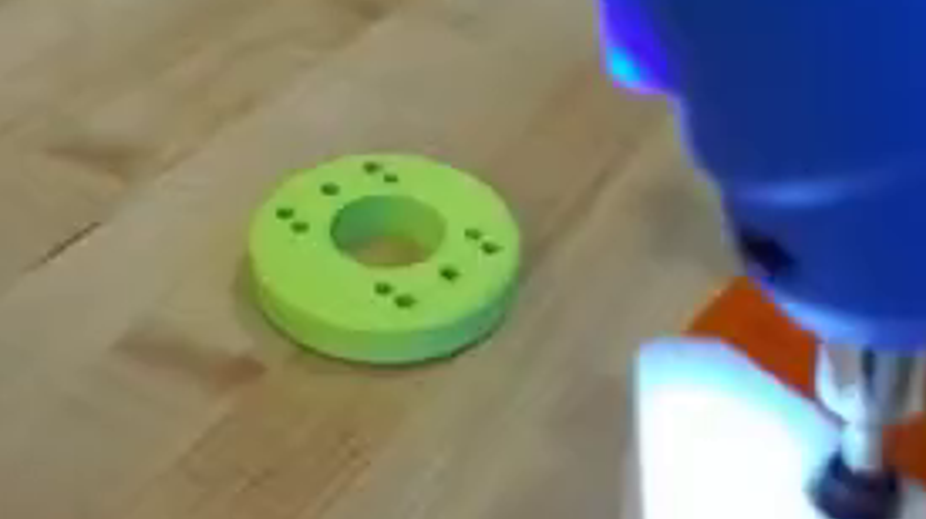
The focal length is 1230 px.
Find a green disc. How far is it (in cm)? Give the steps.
Location: (378, 230)
Edge pixels: (250, 259), (520, 259)
Size in pixels = 520 - 250 = 270 px
Actual size ≈ 8.5 cm
Depth = focal length * actual size / size in pixels = 1230 * 8.5 / 270 = 38.7 cm
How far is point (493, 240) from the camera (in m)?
0.404
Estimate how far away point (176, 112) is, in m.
0.472
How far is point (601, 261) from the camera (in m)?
0.434
